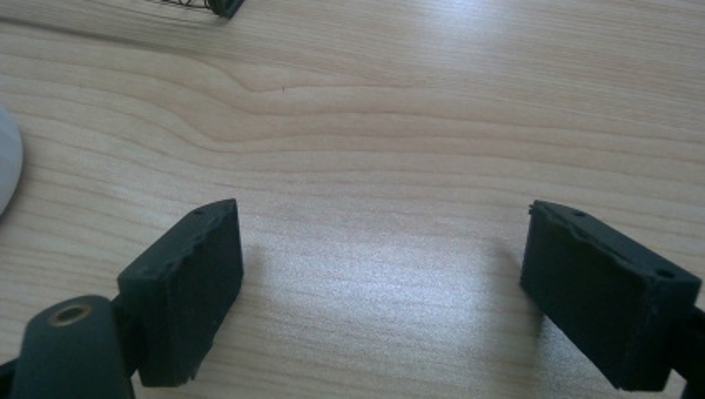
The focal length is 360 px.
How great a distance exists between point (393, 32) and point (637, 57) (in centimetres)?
10.0

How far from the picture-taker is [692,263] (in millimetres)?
106

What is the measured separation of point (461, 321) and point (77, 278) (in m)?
0.110

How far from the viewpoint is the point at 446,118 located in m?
0.132

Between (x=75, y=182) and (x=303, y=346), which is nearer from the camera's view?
(x=303, y=346)

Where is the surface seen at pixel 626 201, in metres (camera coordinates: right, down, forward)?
(0.089, 0.001, 0.116)

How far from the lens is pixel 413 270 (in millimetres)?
105

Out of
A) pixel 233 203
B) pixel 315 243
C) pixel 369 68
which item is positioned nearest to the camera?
pixel 233 203

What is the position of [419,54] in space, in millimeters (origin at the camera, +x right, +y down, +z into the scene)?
(28, -59, 148)

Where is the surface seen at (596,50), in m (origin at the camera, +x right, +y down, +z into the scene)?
(0.101, -0.062, 0.149)

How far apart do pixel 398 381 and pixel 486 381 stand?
2.2cm

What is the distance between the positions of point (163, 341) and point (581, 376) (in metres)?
0.098

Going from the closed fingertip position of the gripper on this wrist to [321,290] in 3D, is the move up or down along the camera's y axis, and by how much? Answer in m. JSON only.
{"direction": "down", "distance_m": 0.019}

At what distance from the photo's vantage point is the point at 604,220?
11.3 centimetres

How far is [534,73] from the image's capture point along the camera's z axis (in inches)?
5.61

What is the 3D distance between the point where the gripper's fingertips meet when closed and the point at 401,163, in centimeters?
2.2

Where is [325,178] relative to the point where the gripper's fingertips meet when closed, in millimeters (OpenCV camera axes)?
(-18, -13, 7)

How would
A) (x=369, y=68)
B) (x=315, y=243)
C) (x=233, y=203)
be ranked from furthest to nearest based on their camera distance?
(x=369, y=68) > (x=315, y=243) > (x=233, y=203)

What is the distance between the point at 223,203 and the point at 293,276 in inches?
1.22

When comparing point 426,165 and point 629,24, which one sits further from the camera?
point 629,24

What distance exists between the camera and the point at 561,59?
0.481 ft

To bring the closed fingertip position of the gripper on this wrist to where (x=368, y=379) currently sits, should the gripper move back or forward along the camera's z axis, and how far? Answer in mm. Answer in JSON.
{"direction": "back", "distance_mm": 21}

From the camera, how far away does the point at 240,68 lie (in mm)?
144

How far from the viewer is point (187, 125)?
0.130 meters

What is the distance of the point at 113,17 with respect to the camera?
0.159 metres

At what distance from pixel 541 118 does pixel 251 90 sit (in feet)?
0.356
